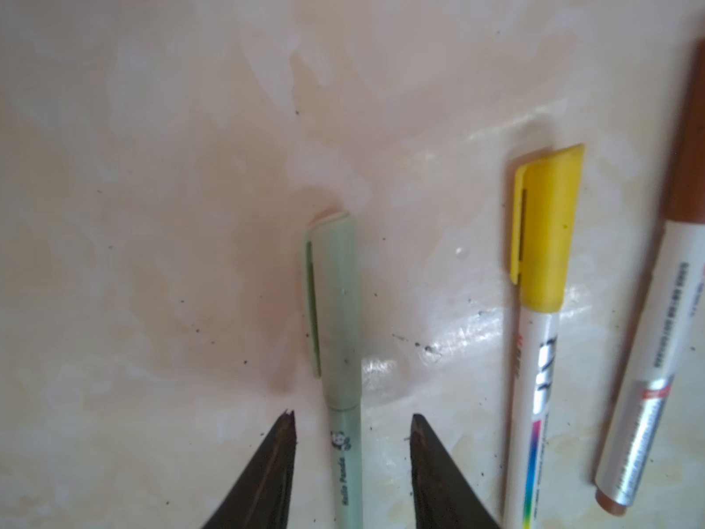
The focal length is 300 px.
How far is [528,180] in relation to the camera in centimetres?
7.9

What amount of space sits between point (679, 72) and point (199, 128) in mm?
128

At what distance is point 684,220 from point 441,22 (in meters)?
0.08

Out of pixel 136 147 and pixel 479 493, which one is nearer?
pixel 136 147

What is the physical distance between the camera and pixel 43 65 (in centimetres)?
8.0

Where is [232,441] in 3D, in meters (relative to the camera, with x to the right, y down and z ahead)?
(-0.047, 0.065, 0.117)

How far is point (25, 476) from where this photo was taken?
5.00 inches

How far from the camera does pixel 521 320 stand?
0.09m

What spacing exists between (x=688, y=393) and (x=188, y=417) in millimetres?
180

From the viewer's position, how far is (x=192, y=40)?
0.08 meters

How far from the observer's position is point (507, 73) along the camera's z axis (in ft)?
0.25

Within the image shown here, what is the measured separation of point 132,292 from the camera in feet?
0.33

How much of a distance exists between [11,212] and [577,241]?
0.579 ft

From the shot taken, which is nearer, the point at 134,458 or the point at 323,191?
the point at 323,191

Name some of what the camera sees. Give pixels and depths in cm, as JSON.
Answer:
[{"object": "yellow-capped pen", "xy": [539, 338], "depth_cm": 9.0}, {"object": "sage pen", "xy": [343, 366], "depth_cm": 9.1}]

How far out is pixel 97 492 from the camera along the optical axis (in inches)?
5.05

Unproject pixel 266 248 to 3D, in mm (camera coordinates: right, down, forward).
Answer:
(-27, -5, 94)
